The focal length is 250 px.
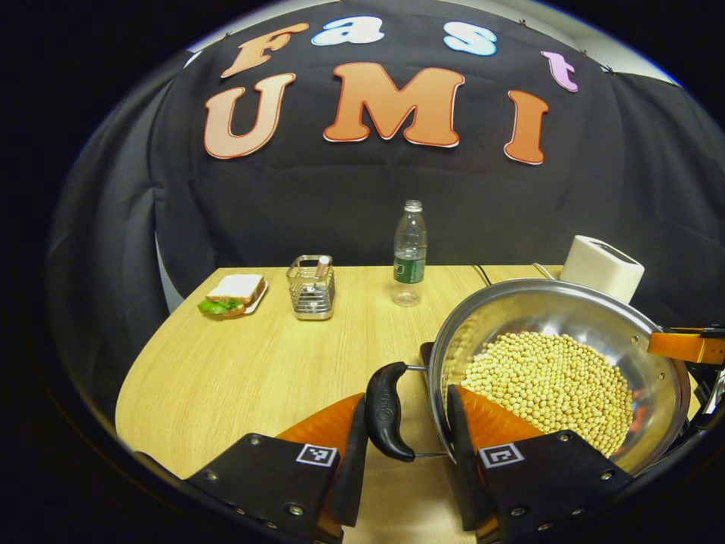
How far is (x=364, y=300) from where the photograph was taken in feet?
1.663

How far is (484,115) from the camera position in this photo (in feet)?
1.554

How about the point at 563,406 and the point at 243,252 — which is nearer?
the point at 563,406

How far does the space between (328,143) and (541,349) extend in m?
0.679

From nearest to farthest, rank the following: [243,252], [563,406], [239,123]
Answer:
[563,406]
[239,123]
[243,252]

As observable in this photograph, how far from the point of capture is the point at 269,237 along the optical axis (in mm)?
722

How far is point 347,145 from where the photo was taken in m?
0.567

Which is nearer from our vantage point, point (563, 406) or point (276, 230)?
point (563, 406)

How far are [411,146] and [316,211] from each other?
33.9 centimetres

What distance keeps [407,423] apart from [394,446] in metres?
0.183

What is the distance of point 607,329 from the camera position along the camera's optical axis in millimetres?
155

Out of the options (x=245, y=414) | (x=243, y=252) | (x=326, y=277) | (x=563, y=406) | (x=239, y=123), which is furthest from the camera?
(x=243, y=252)

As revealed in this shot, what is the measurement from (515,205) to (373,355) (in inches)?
25.28

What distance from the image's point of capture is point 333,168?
1.985ft

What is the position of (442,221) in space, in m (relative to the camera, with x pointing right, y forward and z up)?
(0.230, 0.659, 0.171)

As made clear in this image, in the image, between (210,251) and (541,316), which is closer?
(541,316)

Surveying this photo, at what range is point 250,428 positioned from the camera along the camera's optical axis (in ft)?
0.734

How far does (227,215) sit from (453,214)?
70.8 cm

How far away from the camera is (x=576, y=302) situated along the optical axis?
0.605 ft

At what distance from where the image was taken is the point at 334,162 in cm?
59.5

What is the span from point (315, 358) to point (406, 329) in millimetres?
170

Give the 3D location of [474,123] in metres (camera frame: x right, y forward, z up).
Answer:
(0.284, 0.494, 0.474)

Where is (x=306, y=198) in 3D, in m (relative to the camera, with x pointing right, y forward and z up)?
(-0.168, 0.654, 0.237)
